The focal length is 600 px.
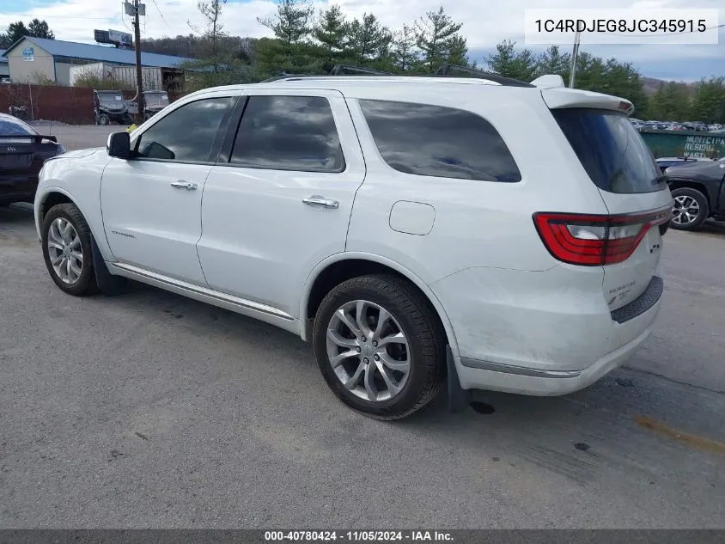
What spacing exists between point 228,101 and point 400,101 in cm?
136

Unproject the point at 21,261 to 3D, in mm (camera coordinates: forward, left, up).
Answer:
(6284, 3584, 108)

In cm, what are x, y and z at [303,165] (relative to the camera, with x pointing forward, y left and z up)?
(352, 35, 63)

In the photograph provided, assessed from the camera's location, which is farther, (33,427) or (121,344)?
(121,344)

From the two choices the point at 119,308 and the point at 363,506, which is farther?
the point at 119,308

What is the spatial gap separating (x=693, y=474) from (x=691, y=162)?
29.1ft

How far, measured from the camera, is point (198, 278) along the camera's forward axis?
4.08m

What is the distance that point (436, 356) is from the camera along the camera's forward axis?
9.96ft

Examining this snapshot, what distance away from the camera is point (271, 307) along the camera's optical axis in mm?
3717

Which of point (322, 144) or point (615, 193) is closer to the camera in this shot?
point (615, 193)

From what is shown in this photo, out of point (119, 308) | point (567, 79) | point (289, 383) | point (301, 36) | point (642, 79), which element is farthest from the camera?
point (642, 79)

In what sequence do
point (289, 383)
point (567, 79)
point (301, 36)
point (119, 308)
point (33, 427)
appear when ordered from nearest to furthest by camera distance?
point (33, 427) → point (289, 383) → point (119, 308) → point (301, 36) → point (567, 79)

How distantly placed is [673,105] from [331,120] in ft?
262

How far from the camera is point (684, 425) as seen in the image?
3421mm

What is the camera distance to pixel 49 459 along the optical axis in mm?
2882

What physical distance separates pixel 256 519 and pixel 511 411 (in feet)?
5.51

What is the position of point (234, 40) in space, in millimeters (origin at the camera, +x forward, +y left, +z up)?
(39131, 8340, 15106)

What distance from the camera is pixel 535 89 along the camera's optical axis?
2915 mm

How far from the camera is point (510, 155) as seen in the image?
2832 millimetres

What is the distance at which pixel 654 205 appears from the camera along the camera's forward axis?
3.03 m

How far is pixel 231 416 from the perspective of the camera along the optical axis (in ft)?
11.0

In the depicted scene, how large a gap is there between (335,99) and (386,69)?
106 ft

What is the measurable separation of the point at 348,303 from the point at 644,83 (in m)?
64.0
